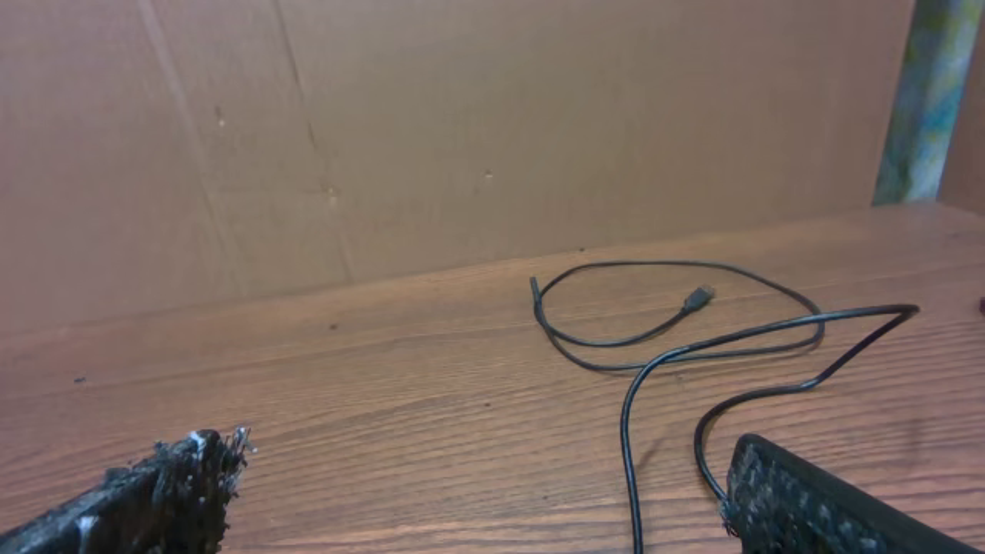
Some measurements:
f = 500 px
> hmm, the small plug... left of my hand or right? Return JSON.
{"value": "right"}
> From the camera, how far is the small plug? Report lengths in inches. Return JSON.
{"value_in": 18.6}
